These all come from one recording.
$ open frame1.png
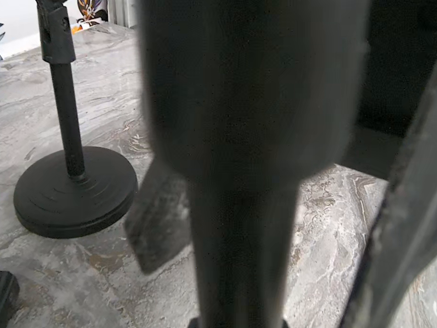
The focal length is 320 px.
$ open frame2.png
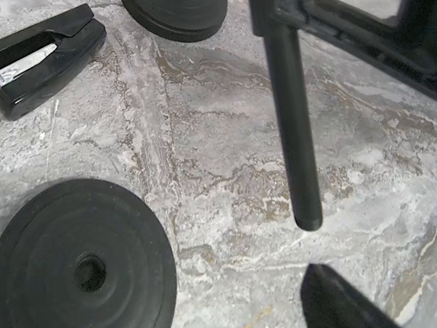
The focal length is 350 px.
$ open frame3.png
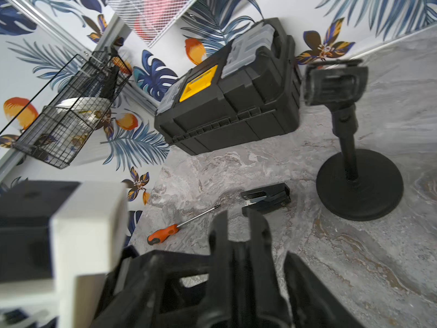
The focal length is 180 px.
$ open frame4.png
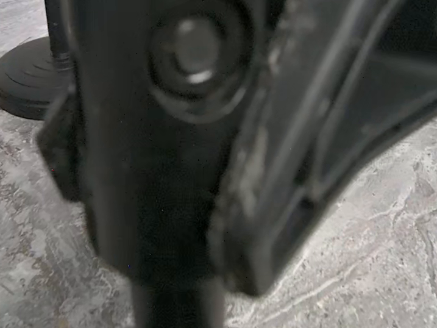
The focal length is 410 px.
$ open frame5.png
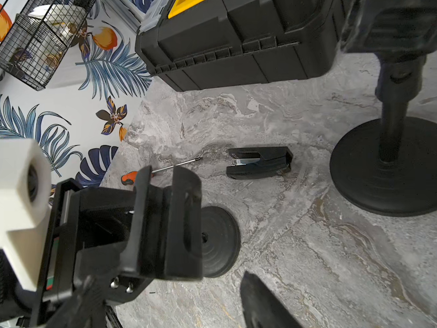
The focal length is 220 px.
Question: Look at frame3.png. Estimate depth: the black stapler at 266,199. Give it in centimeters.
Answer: about 36.3 cm

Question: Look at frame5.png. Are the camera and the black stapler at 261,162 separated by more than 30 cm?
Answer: yes

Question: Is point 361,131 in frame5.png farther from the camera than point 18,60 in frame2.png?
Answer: yes

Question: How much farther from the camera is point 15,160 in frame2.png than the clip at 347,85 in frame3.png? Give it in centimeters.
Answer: 6.2 cm

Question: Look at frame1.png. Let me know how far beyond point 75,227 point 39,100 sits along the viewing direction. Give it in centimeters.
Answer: about 17.3 cm

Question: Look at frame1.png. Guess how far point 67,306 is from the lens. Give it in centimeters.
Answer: about 26.6 cm

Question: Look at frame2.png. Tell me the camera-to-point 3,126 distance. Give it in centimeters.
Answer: about 22.1 cm

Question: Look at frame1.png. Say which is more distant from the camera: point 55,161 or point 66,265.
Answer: point 55,161

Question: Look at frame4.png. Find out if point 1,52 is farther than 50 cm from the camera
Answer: no

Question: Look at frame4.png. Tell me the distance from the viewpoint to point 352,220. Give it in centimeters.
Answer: about 24.5 cm

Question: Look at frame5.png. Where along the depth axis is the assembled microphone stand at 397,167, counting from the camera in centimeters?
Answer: about 29.2 cm

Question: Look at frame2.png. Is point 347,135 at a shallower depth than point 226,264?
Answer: no

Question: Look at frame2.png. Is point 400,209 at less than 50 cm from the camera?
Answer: yes

